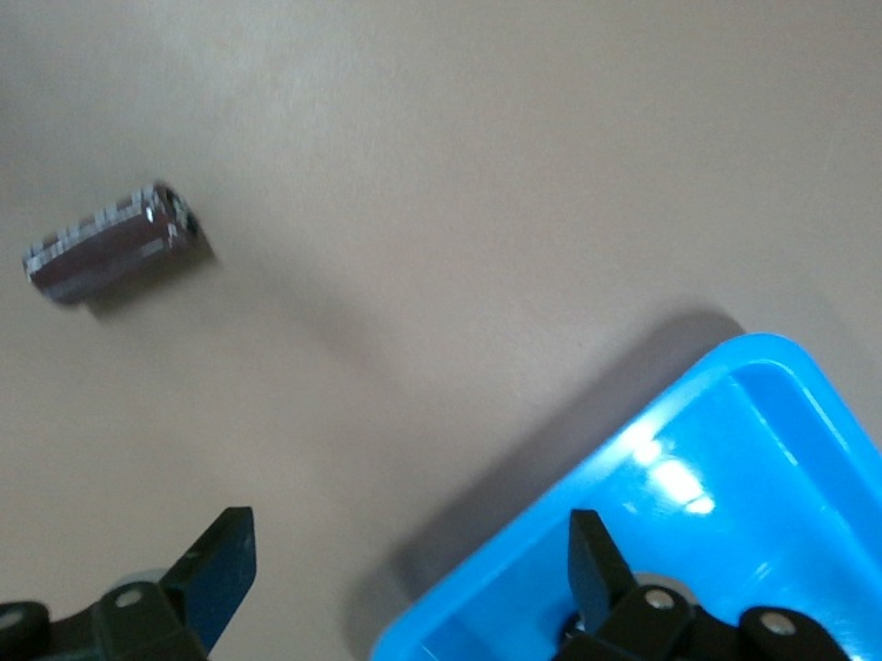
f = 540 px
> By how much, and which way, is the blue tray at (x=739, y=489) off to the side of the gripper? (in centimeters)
17.0 cm right.
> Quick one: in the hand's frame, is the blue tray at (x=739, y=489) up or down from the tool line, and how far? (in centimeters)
3.2 cm down.
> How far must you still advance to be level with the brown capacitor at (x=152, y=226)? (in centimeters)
About 6.2 cm.
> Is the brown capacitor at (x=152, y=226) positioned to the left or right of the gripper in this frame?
Left.
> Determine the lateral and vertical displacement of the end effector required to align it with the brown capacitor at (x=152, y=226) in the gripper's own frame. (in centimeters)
11.0 cm left, then 10.2 cm up.
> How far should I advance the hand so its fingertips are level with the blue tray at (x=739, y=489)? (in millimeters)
About 121 mm.
